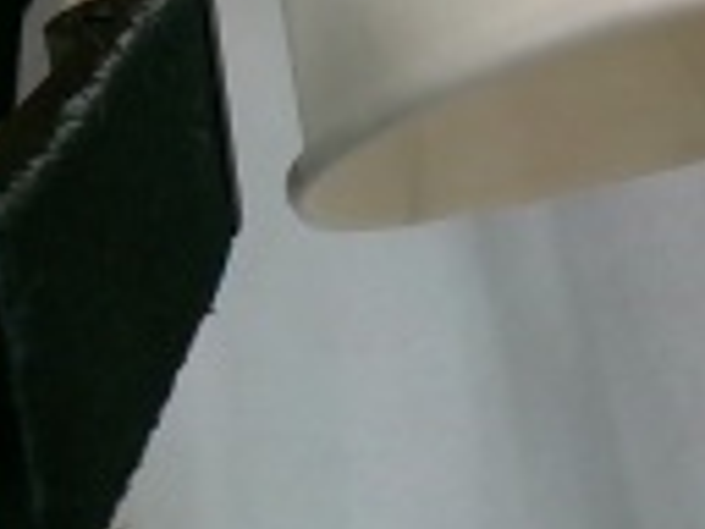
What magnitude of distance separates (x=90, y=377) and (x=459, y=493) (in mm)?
144

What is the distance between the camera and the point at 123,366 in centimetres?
9.1

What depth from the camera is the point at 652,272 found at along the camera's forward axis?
240mm

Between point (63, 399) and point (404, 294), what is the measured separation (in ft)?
0.549

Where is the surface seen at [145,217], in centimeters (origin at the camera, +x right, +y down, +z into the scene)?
(-1.5, -0.4, 9.5)

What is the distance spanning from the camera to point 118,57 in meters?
0.092

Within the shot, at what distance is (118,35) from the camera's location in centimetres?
9.5

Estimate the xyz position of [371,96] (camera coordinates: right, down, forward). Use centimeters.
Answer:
(0.2, -1.3, 9.2)

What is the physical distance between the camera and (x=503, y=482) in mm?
221

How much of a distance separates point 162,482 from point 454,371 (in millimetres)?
57

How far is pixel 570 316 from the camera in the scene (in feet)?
0.781

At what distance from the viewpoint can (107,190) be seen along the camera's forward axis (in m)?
0.088

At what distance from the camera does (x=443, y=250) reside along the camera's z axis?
253 millimetres

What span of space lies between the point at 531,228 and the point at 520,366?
3.3cm

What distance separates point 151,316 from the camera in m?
0.096

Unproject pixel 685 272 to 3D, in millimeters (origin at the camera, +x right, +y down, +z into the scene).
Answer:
(68, 2, 239)
